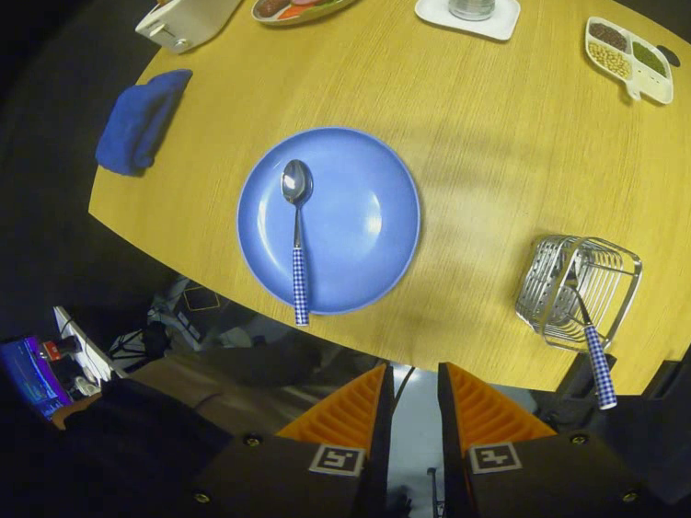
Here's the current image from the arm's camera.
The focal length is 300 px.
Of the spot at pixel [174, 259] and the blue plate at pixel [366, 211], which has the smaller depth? The blue plate at pixel [366, 211].
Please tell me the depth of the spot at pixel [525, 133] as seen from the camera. Around 263 mm.
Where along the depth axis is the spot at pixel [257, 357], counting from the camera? Around 533 mm.
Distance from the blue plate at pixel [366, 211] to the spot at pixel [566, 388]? Around 358 mm.
